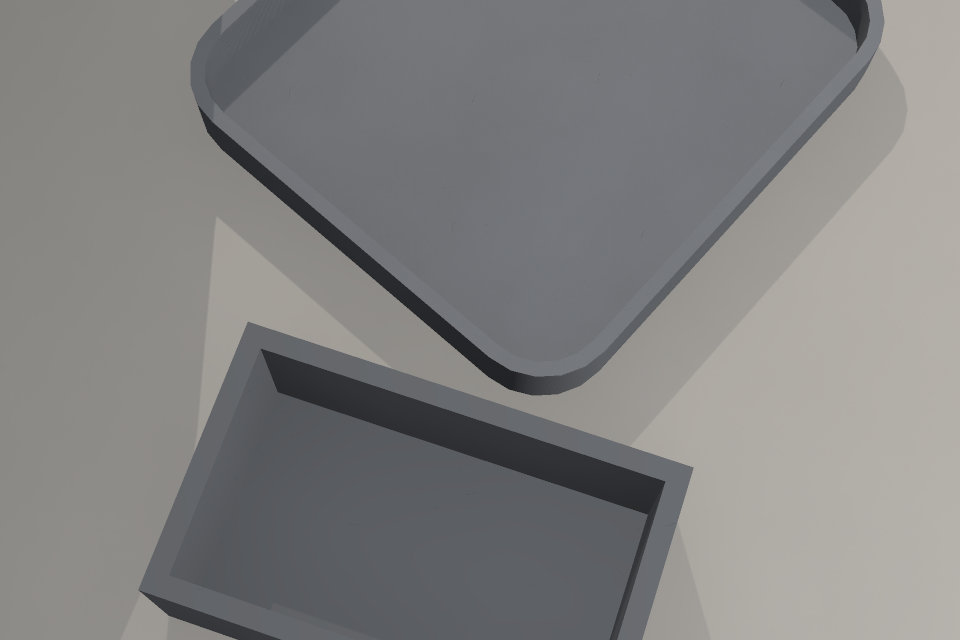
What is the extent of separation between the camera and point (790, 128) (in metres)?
0.53

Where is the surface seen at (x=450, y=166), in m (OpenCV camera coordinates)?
(-0.010, -0.053, 0.544)

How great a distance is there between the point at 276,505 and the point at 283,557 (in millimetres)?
17

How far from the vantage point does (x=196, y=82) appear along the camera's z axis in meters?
0.53

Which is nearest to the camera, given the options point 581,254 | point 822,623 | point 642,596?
point 642,596

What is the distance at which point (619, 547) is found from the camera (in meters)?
0.50

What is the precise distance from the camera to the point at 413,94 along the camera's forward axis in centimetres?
55.3

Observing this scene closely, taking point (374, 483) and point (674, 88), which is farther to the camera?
point (674, 88)

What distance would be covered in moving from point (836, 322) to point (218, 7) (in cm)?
24.6

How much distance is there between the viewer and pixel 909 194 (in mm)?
546

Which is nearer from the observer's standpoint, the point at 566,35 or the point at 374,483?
the point at 374,483

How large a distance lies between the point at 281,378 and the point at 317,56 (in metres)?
0.13

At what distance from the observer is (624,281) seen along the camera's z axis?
53.1cm

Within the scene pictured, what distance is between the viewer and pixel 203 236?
1.766 feet

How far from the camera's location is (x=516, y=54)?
0.56 metres

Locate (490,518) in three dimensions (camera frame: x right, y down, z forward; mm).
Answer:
(3, 64, 504)

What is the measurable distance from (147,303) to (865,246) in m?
0.24

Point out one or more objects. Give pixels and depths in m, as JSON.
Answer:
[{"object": "tray", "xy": [405, 512], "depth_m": 0.505}]
